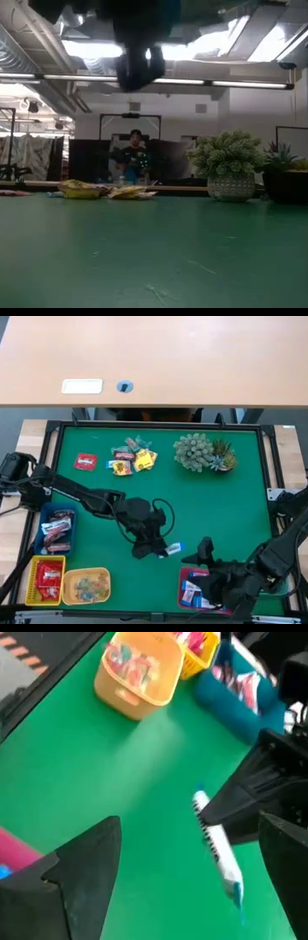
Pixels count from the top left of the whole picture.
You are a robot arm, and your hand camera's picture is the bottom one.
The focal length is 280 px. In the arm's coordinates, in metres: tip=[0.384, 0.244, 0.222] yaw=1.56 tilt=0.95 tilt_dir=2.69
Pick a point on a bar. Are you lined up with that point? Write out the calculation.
Bar: at (218, 849)
Spot straight below the gripper: (59, 887)
Offset right in the picture ~ 0.053 m
Offset up in the picture ~ 0.009 m
Picture right, in the arm's axes = (cos(yaw), sin(yaw)) = (cos(1.56), sin(1.56)) = (0.011, 1.000)
Picture up, in the arm's axes = (-sin(yaw), cos(yaw)) = (-1.000, 0.011)
Move = offset right * picture right + offset up * picture up = 0.053 * (0.011, 1.000) + 0.009 * (-1.000, 0.011) = (-0.008, 0.053) m
Goal = tip + move = (0.384, 0.244) + (-0.008, 0.053) = (0.376, 0.297) m
Distance to move = sqrt((-0.008)**2 + 0.053**2) = 0.054 m
Lined up (within 0.02 m)? 0.054 >= 0.02, so no
